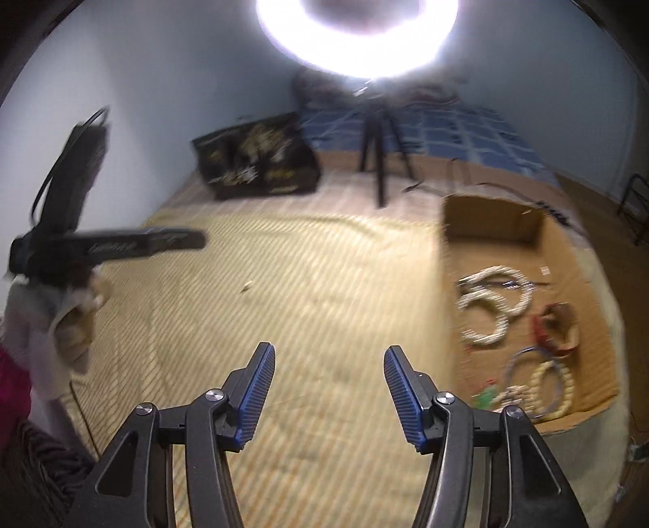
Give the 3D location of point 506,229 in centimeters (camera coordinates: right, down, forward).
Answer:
(24.2, -7.0, 26.7)

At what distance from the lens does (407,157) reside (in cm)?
38.6

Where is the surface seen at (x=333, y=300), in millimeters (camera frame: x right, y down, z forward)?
(7, 20, 270)

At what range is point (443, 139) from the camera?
23.05 inches

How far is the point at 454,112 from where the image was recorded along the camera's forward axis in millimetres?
808

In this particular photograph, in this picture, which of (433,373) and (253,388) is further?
(433,373)

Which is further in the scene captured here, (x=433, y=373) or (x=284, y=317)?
(x=284, y=317)

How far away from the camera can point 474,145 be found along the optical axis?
1.809ft

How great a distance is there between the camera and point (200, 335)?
0.876 feet

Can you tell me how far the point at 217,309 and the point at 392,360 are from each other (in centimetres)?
24.5

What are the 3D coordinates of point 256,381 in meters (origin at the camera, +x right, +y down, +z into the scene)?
(-0.028, 0.039, 0.089)

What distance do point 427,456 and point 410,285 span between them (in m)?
0.177

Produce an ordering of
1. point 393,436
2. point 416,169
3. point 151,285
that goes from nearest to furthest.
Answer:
point 393,436
point 151,285
point 416,169

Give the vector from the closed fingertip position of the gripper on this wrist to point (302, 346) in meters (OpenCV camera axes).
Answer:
(-0.025, 0.027, 0.112)

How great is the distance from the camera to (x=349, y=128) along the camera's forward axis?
687 mm

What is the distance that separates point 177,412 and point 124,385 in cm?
28.9

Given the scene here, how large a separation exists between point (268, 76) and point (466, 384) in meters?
1.148

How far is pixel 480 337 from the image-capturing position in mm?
202

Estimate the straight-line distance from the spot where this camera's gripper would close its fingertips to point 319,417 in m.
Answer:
0.105

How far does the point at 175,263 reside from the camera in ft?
1.180

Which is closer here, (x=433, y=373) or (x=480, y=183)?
(x=433, y=373)

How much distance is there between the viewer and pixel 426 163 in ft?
1.468

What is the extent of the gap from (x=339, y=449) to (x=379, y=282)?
178 millimetres

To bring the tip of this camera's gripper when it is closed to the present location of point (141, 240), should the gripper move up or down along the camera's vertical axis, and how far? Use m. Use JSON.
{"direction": "up", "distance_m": 0.064}

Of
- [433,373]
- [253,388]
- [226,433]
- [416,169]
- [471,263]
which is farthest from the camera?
[416,169]

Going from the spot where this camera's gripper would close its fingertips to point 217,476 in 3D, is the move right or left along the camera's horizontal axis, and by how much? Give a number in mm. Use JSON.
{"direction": "left", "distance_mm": 27}

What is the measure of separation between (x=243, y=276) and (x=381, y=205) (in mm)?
232
